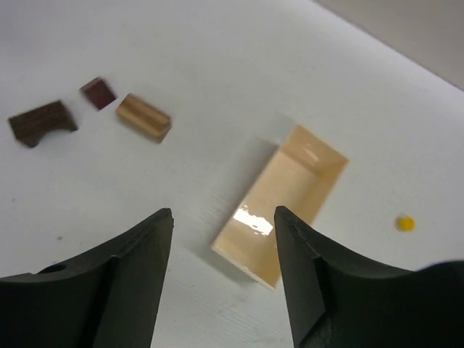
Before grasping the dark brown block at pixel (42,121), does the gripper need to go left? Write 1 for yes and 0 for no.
1
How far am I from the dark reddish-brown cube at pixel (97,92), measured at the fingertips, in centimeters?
roughly 29.3 cm
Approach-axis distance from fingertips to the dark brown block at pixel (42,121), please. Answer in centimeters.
Approximately 17.4 cm.
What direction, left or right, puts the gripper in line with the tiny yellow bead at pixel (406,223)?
Right, judging by the image.
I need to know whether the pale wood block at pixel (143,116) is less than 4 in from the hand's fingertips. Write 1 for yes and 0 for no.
0
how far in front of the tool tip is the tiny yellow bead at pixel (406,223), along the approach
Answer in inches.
Looks like 4.3 in.
